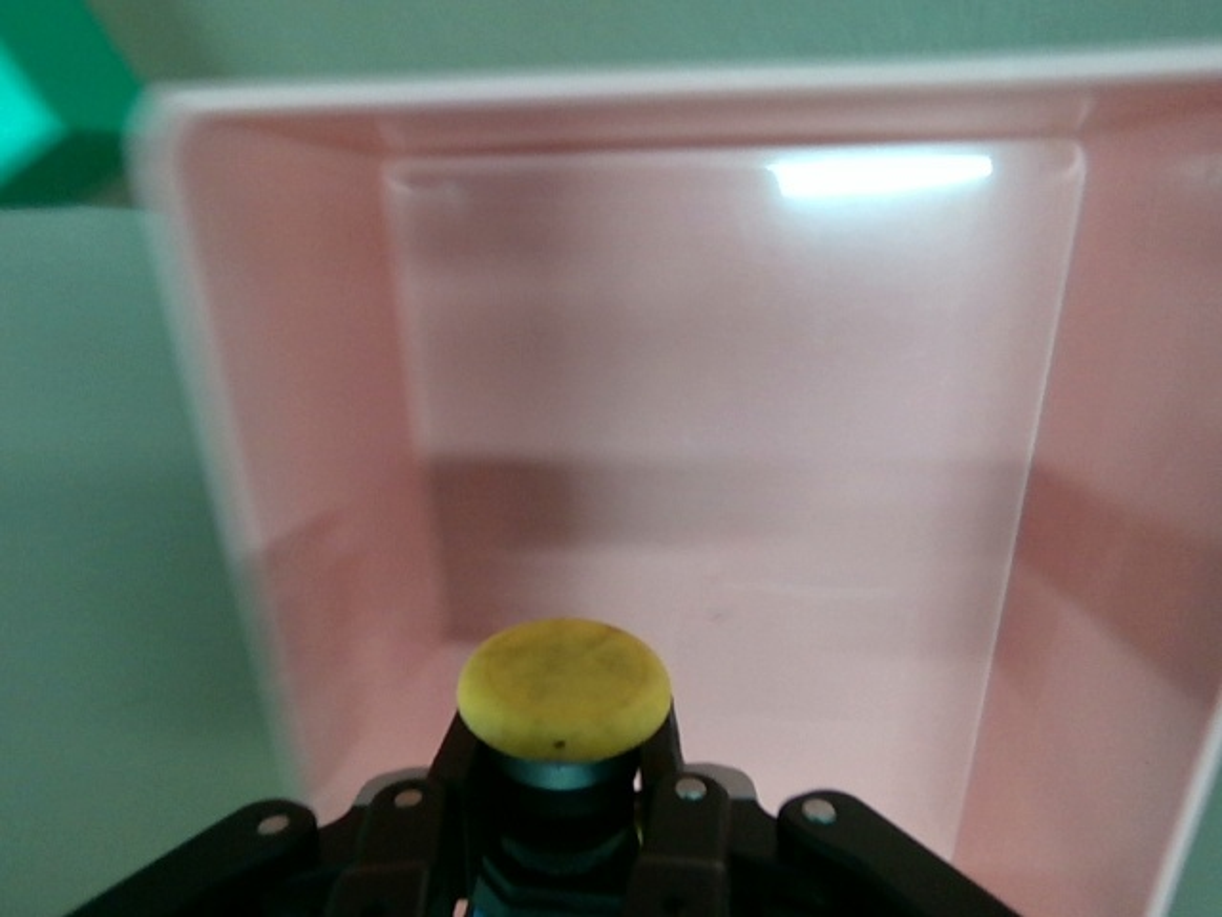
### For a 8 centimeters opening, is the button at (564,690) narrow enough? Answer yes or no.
yes

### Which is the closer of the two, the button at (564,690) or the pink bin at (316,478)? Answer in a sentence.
In this photo, of the button at (564,690) and the pink bin at (316,478), the one closer to the camera is the button.

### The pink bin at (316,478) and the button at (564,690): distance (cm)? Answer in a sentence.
The estimated distance from the button at (564,690) to the pink bin at (316,478) is 12.3 centimeters.

